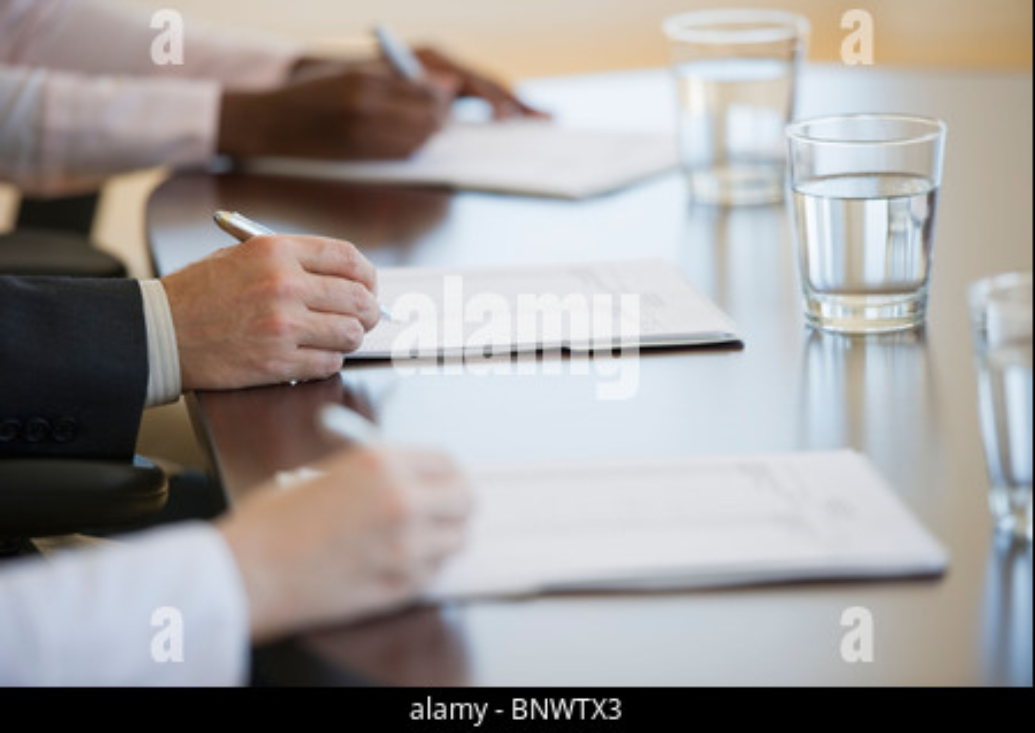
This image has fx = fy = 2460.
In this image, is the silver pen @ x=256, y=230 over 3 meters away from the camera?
no
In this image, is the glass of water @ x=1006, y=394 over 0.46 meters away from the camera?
yes
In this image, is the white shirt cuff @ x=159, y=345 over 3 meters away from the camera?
no
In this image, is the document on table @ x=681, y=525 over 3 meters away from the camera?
no
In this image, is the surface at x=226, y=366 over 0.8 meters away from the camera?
yes
